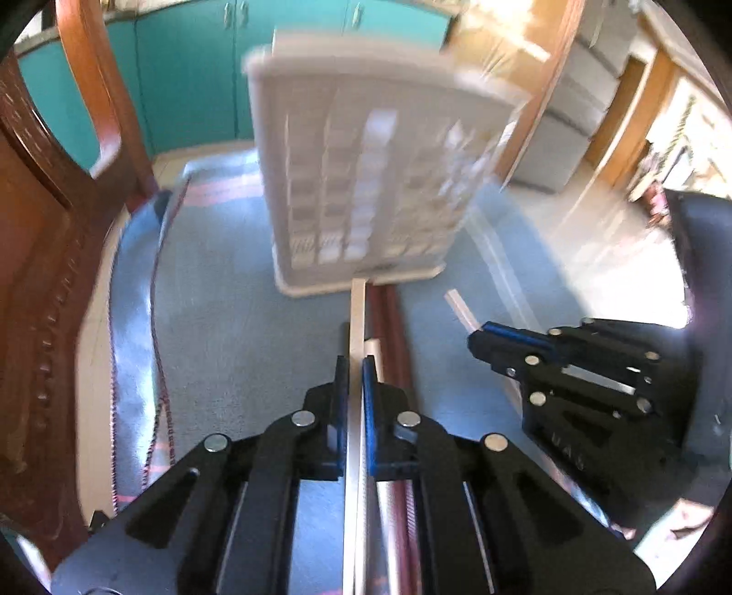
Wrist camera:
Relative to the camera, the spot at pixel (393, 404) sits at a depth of 9 centimeters.
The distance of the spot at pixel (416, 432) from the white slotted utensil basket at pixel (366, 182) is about 11 centimeters.
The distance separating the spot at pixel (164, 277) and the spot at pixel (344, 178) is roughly 15 centimeters.
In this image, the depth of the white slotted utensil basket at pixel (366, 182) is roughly 13 centimeters.
